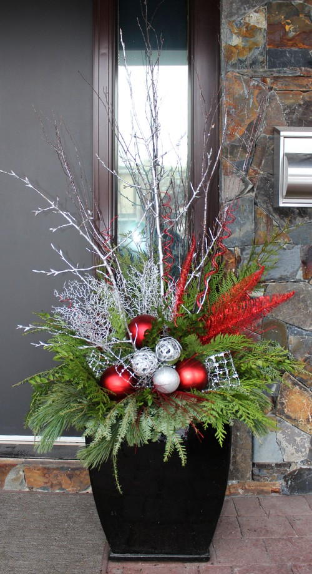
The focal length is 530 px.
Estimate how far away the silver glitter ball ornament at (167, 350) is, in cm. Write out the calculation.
Edges: (155, 349), (182, 349)
True size ~ 9.6 cm
Apparent size = 182 - 155 = 27 px
Depth = focal length * true size / apparent size = 530 * 9.6 / 27 = 188.4 cm
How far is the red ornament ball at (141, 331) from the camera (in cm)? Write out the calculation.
Edges: (152, 316), (136, 347)
True size ~ 12.9 cm
Apparent size = sqrt((152 - 136)**2 + (347 - 316)**2) = 35 px
Depth = focal length * true size / apparent size = 530 * 12.9 / 35 = 195.3 cm
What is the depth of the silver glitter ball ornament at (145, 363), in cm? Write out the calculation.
Edges: (143, 348), (143, 378)
True size ~ 10.5 cm
Apparent size = 378 - 348 = 30 px
Depth = focal length * true size / apparent size = 530 * 10.5 / 30 = 185.5 cm
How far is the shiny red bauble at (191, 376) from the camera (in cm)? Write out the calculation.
Edges: (176, 370), (206, 370)
True size ~ 10.9 cm
Apparent size = 206 - 176 = 30 px
Depth = focal length * true size / apparent size = 530 * 10.9 / 30 = 192.6 cm
